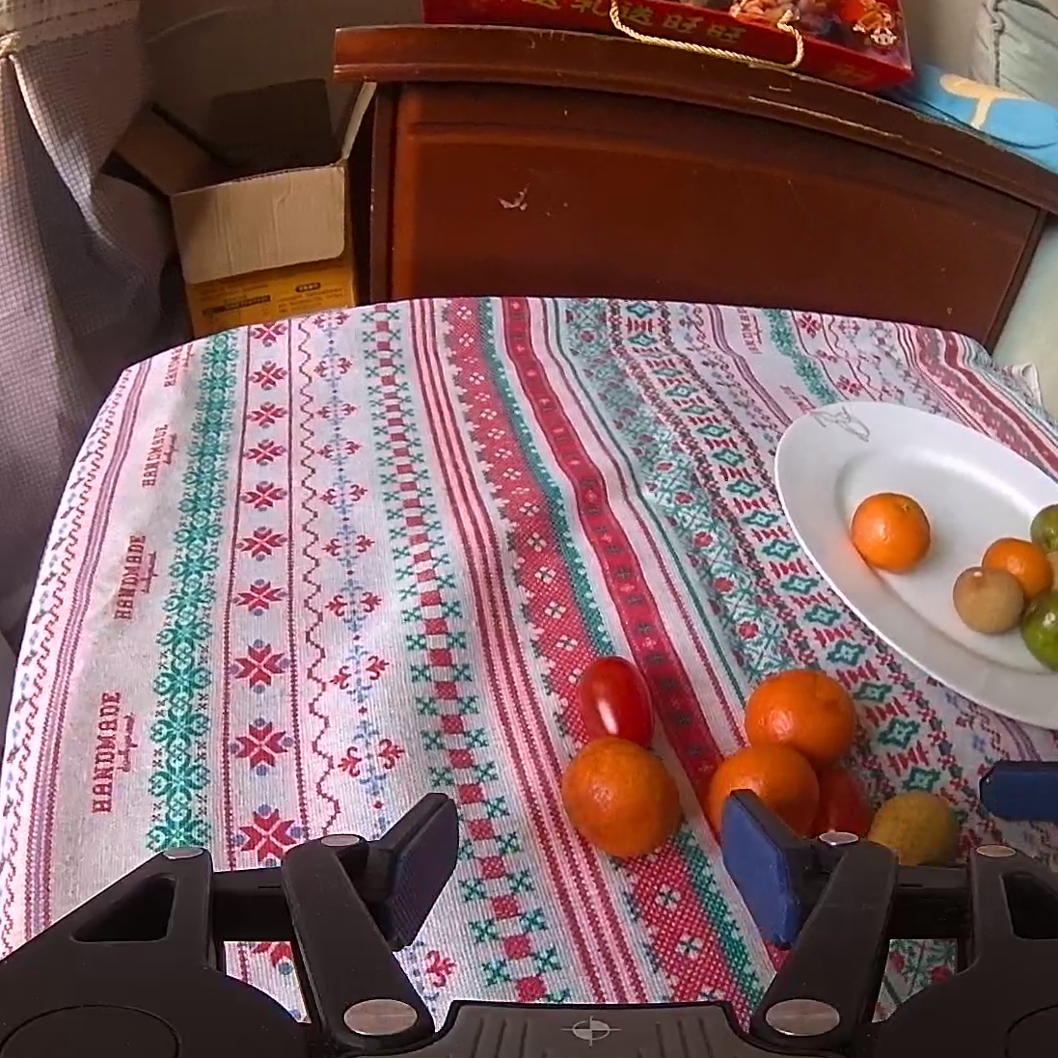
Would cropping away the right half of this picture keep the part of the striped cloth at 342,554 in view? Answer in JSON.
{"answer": "yes"}

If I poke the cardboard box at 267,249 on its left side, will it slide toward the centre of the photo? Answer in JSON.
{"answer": "yes"}

